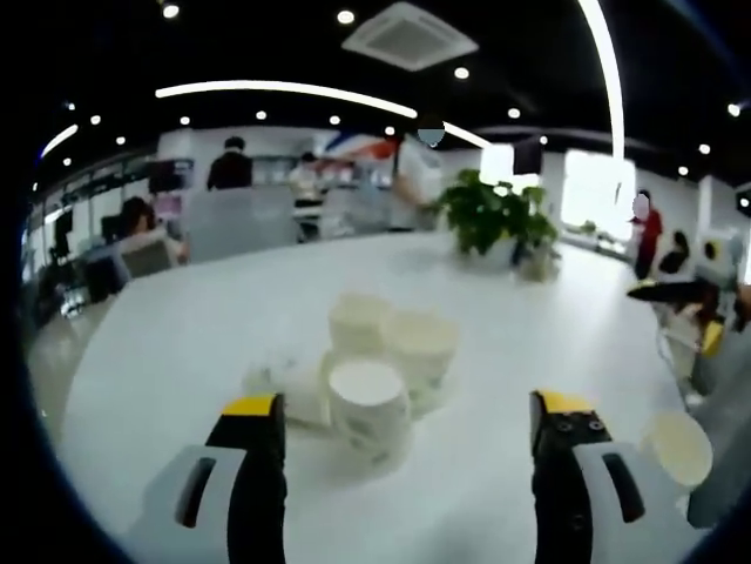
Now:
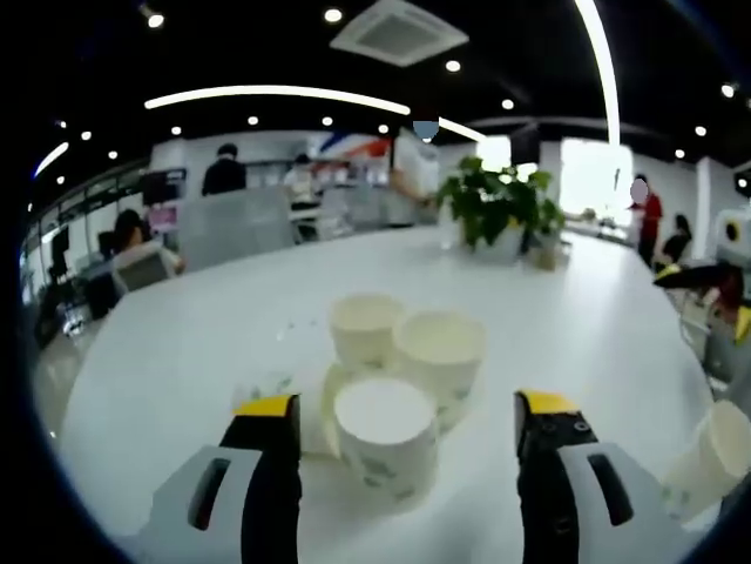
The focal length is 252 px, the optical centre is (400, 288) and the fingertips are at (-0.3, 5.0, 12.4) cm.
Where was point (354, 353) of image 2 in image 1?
[348, 342]
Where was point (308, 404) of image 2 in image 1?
[305, 383]
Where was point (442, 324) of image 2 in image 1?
[425, 323]
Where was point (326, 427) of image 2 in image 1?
[321, 403]
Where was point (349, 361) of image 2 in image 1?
[343, 349]
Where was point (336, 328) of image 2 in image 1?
[331, 319]
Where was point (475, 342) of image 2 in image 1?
[450, 339]
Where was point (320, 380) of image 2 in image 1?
[317, 363]
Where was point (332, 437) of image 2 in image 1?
[325, 411]
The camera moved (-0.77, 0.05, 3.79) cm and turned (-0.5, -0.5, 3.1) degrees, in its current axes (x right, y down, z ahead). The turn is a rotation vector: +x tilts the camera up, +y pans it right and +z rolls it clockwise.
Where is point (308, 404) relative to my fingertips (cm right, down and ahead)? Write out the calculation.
Match in image 1: (305, 383)
Lens distortion: too large to triangulate
Depth ~ 14.1 cm
Right of the camera ~ -6.0 cm
Down from the camera ~ 7.4 cm
Offset = (right, down, depth) - fingertips = (-6.0, 7.4, 14.1) - (-0.3, 5.0, 12.4) = (-5.7, 2.4, 1.7) cm
Would closing now pinch that exact spot? no
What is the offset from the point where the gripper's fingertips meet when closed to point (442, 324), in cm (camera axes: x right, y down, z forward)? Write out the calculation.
Match in image 1: (425, 323)
Lens distortion: too large to triangulate
Depth ~ 19.6 cm
Right of the camera = (x - centre x) * depth / focal length = (442 - 400) * 19.6 / 252 = 3.3 cm
Down from the camera = (y - centre y) * depth / focal length = (324 - 288) * 19.6 / 252 = 2.8 cm
Offset = (right, down, depth) - fingertips = (3.3, 2.8, 19.6) - (-0.3, 5.0, 12.4) = (3.6, -2.2, 7.2) cm
Would closing now pinch that exact spot? no
